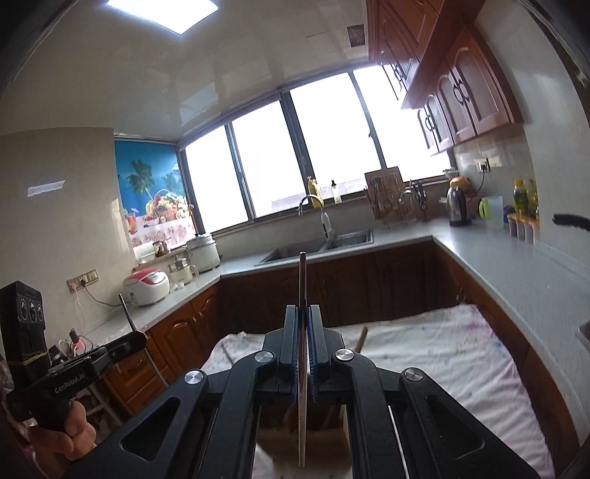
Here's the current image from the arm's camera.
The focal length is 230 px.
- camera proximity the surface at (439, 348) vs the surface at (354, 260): the surface at (439, 348)
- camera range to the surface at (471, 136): 0.73 m
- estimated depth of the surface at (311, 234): 1.93 m
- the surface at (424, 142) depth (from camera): 1.45 m
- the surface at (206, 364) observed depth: 0.60 m
